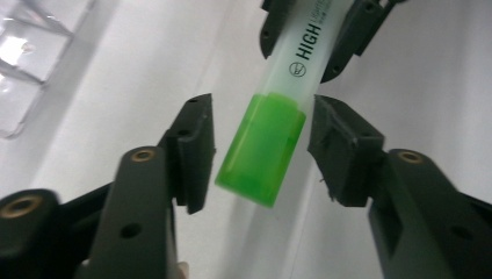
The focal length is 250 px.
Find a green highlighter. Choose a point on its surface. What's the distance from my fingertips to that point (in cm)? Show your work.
Where the fingertips would meet: at (257, 128), depth ≈ 10.8 cm
Green highlighter: at (255, 165), depth ≈ 9.7 cm
Forward = object depth - fingertip depth = 9.7 - 10.8 = -1.1 cm
Right of the fingertips ≈ -0.1 cm
Down from the fingertips ≈ 1.5 cm
Total distance = √(forward² + right² + down²) = √((-1.1)² + (-0.1)² + 1.5²) = 1.9 cm
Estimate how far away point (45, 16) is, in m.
0.193
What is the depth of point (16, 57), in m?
0.181
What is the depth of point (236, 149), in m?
0.099
